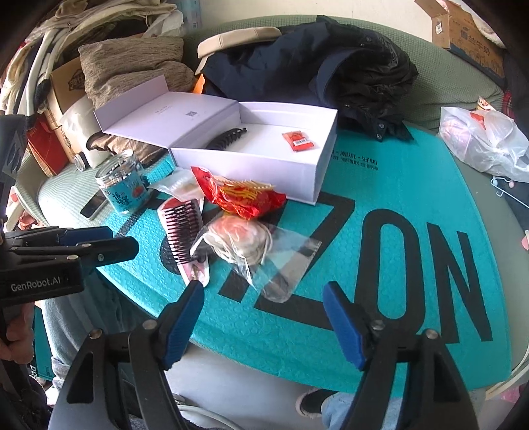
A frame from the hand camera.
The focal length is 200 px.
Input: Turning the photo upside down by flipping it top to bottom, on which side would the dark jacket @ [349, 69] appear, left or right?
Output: right
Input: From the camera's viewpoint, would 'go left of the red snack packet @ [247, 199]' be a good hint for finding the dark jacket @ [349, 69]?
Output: no
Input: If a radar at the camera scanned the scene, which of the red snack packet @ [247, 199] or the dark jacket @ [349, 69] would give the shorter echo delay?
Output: the red snack packet
